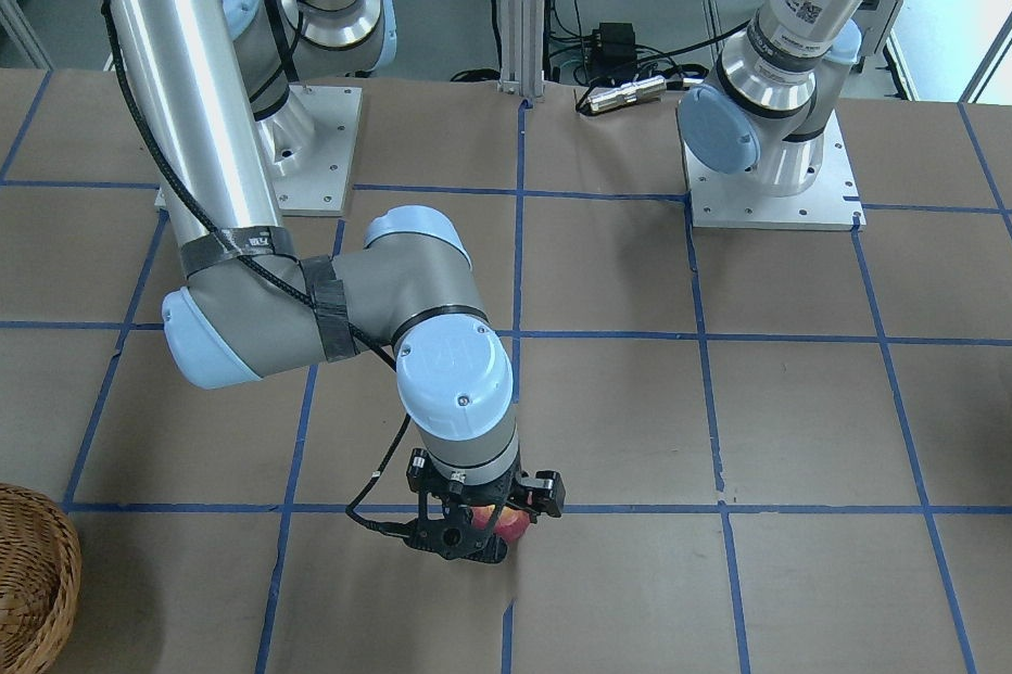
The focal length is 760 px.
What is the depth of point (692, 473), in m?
0.884
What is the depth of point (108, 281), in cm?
98.5
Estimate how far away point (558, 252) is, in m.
1.041
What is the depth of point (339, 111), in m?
1.141
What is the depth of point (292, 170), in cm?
107.3
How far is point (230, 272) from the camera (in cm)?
53.0
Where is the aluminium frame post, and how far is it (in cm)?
(521, 21), 108.6 cm
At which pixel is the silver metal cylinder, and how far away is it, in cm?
(648, 89), 121.2 cm
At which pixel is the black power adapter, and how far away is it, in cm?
(616, 48), 222.9 cm
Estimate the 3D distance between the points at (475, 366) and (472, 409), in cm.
2.9
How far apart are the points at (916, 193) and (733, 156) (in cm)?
39.9
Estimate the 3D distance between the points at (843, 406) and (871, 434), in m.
0.048
